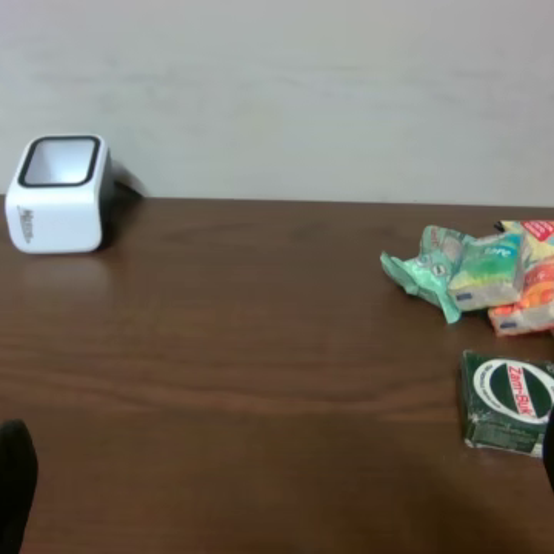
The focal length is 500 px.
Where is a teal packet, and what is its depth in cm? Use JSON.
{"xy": [422, 274], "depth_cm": 42.5}
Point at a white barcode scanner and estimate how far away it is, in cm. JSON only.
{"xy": [62, 186], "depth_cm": 47.6}
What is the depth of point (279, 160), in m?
0.594
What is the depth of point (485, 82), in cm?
54.1
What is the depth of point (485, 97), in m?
0.550
